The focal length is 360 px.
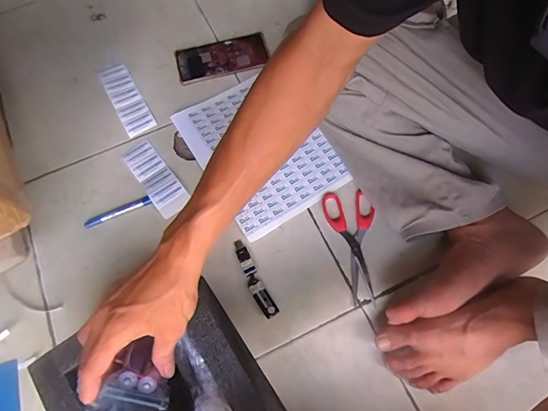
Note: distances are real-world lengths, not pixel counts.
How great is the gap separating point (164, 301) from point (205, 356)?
96 mm

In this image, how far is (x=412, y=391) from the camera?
17.77 inches

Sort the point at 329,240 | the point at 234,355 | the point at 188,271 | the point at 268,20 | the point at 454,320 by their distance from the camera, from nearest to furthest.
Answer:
the point at 188,271, the point at 234,355, the point at 454,320, the point at 329,240, the point at 268,20

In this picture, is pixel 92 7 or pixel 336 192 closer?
pixel 336 192

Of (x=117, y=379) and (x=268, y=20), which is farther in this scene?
(x=268, y=20)

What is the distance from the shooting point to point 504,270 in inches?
17.44

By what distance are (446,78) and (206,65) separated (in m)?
0.400

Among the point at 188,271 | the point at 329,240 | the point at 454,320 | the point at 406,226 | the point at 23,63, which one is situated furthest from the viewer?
the point at 23,63

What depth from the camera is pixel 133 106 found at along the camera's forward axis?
62.5 cm

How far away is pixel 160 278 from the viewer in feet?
1.062

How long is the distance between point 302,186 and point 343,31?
278 mm

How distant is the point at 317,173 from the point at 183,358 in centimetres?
32.3

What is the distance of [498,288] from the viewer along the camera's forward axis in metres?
0.445

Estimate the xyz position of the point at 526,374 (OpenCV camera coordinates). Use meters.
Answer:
(0.319, 0.212, 0.440)

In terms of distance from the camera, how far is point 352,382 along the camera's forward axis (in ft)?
1.517

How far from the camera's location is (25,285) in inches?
20.21

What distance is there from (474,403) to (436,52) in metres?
0.448

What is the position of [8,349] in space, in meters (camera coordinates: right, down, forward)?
(-0.356, 0.194, 0.491)

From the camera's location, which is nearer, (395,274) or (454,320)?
(454,320)

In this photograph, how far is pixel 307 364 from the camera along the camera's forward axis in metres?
0.472

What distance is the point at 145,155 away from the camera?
591 mm

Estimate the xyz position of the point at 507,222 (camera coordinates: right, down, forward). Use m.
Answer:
(0.307, 0.022, 0.459)

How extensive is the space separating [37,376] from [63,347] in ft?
0.120
